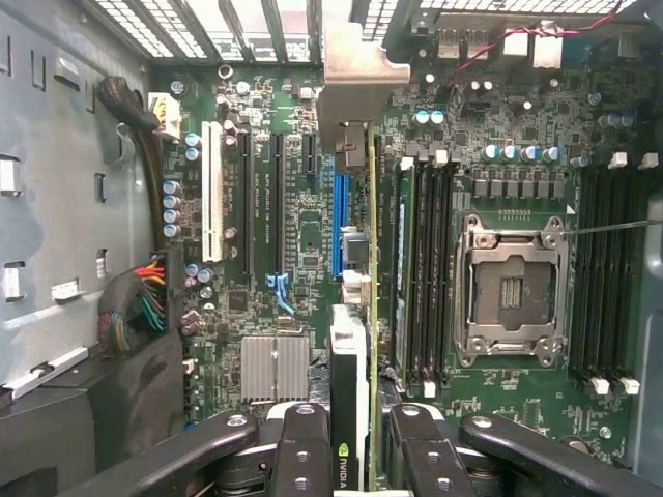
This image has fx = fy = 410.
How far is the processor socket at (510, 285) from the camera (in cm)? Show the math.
True size ≈ 8.4 cm
Edge pixels: (509, 354), (512, 230)
Size in the image = √((512 − 509)² + (354 − 230)²) = 124 px
Depth = focal length × true size ÷ size in the image = 410 × 8.4 ÷ 124 = 27.8 cm
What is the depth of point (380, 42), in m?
0.221
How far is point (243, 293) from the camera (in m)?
0.269
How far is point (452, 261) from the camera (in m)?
0.271
